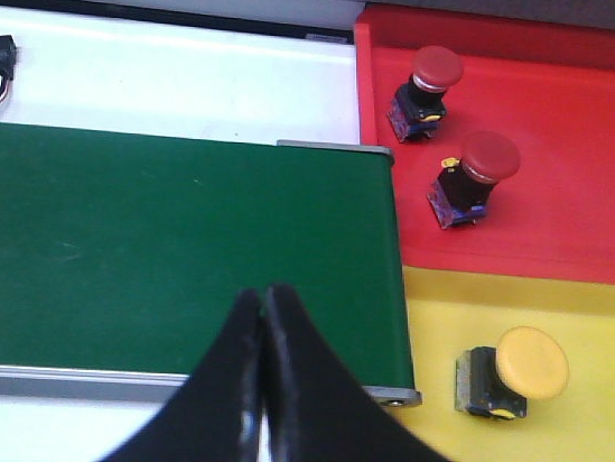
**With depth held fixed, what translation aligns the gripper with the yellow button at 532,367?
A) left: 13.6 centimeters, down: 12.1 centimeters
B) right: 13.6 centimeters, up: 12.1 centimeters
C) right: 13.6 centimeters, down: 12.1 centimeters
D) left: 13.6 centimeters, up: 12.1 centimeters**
C

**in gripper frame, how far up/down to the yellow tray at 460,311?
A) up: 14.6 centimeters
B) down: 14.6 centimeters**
B

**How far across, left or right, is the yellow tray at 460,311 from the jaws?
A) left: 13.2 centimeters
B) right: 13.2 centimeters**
B

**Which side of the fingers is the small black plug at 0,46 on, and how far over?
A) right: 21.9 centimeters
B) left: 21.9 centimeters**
B

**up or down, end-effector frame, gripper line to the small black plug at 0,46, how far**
up: 1.4 centimeters

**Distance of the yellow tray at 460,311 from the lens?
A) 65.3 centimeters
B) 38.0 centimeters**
B

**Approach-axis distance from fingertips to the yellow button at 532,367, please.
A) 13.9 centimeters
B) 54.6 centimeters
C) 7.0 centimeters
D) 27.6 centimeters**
A

